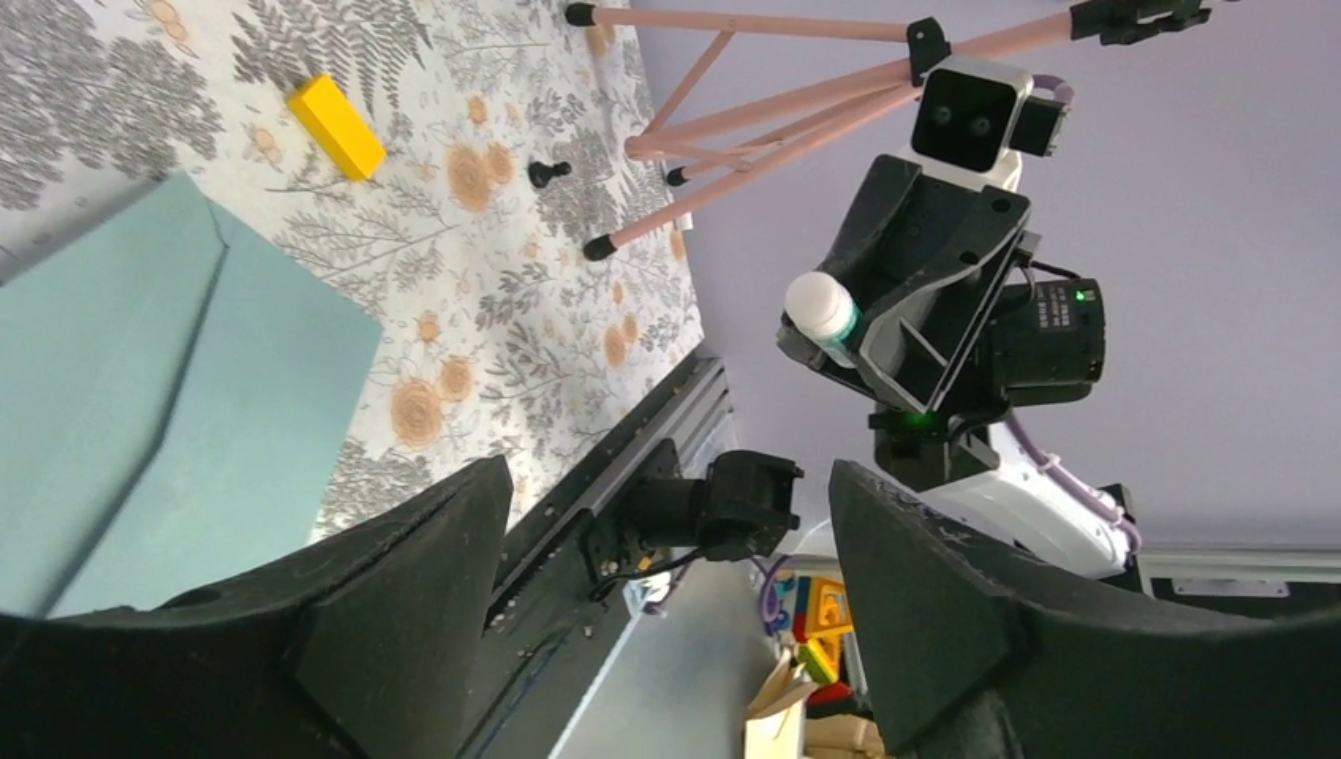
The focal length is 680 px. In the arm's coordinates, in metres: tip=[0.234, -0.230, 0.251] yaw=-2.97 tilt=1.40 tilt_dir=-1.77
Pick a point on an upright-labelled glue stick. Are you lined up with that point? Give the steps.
Upright-labelled glue stick: pixel (821, 309)
Going straight down, the gripper lands at: (70, 514)
Error right in the picture ≈ 0.061 m
Error up in the picture ≈ 0.057 m
Picture right, in the arm's axes = (cos(yaw), sin(yaw)) = (cos(-2.97), sin(-2.97)) = (-0.985, -0.171)
Picture up, in the arm's axes = (-sin(yaw), cos(yaw)) = (0.171, -0.985)
Move = error right · picture right + error up · picture up = 0.061 · (-0.985, -0.171) + 0.057 · (0.171, -0.985) = (-0.050, -0.067) m
Target = tip + move = (0.234, -0.230) + (-0.050, -0.067) = (0.184, -0.297) m
Distance to move = √((-0.050)² + (-0.067)²) = 0.084 m
Lined up (within 0.02 m)? 0.084 ≥ 0.02, so no
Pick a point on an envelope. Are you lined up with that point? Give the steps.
Envelope: pixel (188, 351)
Going straight down, the gripper lands at: (70, 514)
Error right in the picture ≈ 0.027 m
Error up in the picture ≈ 0.072 m
Picture right, in the arm's axes = (cos(yaw), sin(yaw)) = (cos(-2.97), sin(-2.97)) = (-0.985, -0.171)
Picture up, in the arm's axes = (-sin(yaw), cos(yaw)) = (0.171, -0.985)
Move = error right · picture right + error up · picture up = 0.027 · (-0.985, -0.171) + 0.072 · (0.171, -0.985) = (-0.014, -0.076) m
Target = tip + move = (0.234, -0.230) + (-0.014, -0.076) = (0.220, -0.306) m
Distance to move = √((-0.014)² + (-0.076)²) = 0.077 m
Lined up (within 0.02 m)? 0.077 ≥ 0.02, so no
